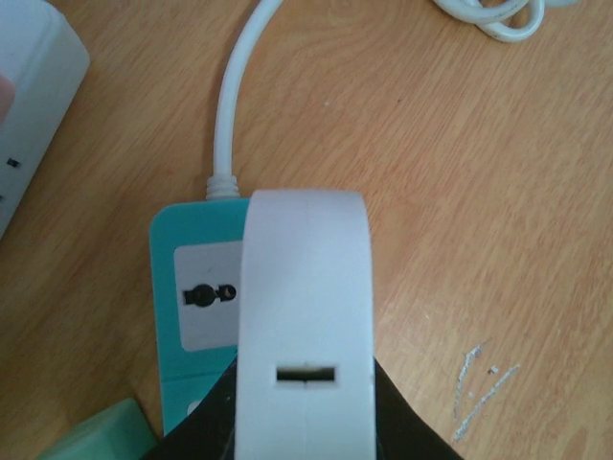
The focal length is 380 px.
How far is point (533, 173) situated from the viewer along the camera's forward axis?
183 mm

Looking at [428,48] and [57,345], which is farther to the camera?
[428,48]

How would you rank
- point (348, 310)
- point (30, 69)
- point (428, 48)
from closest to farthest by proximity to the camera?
point (348, 310)
point (30, 69)
point (428, 48)

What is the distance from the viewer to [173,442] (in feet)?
0.182

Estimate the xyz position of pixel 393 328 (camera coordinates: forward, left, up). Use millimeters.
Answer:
(162, -39, -44)

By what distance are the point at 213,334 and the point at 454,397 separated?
4.39 inches

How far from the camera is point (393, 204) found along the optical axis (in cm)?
16.9

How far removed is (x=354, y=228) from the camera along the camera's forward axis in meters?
0.068

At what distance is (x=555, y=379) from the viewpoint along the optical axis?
0.564 ft

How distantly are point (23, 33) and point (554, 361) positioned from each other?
24.9 centimetres

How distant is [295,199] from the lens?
0.072 metres

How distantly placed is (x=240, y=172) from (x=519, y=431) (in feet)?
0.551

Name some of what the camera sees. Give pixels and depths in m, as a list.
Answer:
- teal power strip (187, 259): 0.121 m

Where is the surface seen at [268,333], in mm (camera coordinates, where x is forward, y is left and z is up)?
(61, 6, -17)

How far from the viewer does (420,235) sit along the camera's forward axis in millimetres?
169

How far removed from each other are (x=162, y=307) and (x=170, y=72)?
0.100 m

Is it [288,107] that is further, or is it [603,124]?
[603,124]

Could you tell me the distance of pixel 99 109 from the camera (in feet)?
0.497
